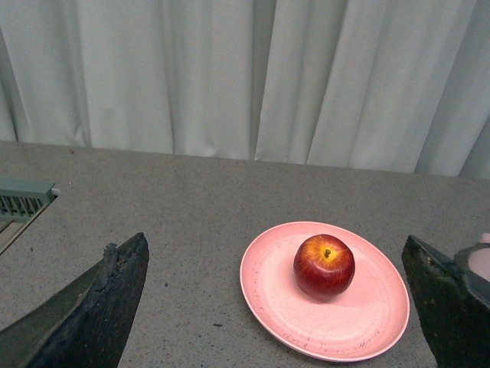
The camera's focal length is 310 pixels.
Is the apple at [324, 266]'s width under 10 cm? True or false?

True

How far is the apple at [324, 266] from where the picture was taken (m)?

0.378 m

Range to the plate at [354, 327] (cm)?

38.1 cm

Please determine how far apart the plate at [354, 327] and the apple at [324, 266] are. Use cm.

8.7 cm

